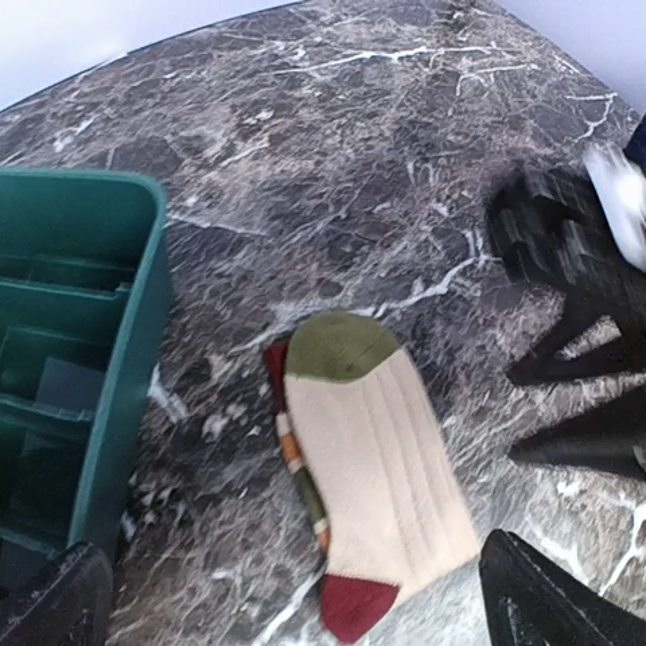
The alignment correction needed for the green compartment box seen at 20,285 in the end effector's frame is 138 mm to the left and 20 mm up.
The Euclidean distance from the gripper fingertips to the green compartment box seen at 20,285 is 194 mm.
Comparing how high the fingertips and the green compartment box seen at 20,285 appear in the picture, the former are lower.
